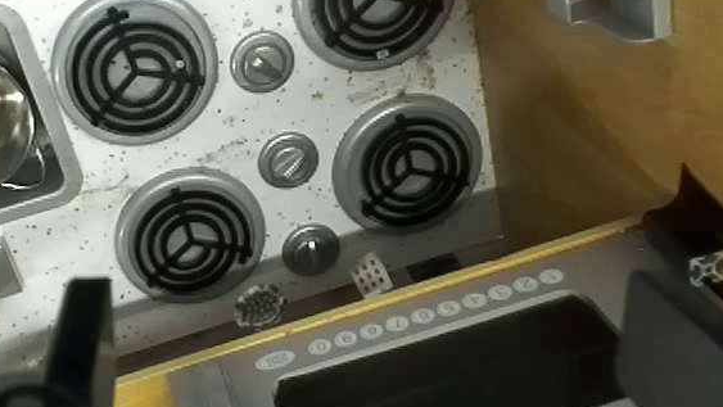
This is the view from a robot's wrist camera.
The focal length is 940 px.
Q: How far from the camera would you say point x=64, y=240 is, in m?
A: 0.783 metres.
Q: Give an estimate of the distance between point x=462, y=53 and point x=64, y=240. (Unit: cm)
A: approx 37.1 centimetres
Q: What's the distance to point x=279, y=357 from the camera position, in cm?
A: Estimated at 57.7 centimetres.
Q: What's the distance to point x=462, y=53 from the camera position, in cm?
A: Maybe 80.2 centimetres.
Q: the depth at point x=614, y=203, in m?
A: I'd say 0.656 metres.
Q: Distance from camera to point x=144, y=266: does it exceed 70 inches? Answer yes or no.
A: no
